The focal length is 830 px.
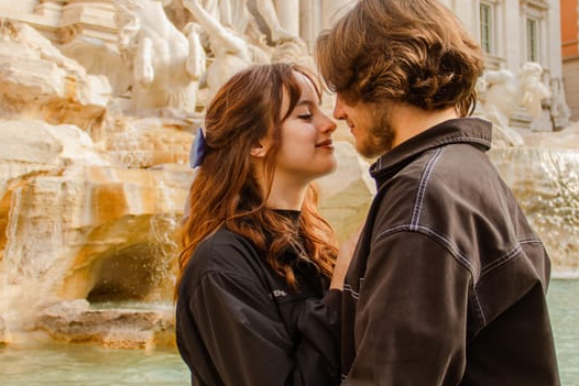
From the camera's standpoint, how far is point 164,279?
20.7ft

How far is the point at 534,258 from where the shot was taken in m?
1.12

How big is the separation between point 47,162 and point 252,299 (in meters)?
4.40

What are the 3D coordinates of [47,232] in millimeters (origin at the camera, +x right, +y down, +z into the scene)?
(-1508, 244, 5296)

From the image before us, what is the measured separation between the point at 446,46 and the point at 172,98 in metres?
7.87

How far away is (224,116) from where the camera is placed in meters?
1.48

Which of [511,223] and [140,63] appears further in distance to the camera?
[140,63]

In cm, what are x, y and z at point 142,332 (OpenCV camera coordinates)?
(-78, 74, 453)

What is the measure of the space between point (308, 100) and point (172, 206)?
4.16 metres

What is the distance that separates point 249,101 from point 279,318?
41 centimetres

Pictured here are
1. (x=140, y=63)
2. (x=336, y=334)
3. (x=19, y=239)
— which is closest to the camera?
(x=336, y=334)

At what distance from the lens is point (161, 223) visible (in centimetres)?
559

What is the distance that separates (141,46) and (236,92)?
729 cm

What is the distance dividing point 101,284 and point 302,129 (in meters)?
5.18

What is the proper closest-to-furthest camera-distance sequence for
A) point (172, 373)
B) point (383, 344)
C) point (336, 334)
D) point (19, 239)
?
point (383, 344)
point (336, 334)
point (172, 373)
point (19, 239)

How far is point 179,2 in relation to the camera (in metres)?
11.0

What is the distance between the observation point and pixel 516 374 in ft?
3.54

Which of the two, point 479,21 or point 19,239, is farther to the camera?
point 479,21

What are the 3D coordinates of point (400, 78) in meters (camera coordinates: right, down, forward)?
(0.15, -0.16, 1.12)

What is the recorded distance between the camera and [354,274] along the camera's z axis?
110cm

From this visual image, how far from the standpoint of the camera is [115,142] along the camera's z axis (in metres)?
7.12

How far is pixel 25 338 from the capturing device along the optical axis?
467cm
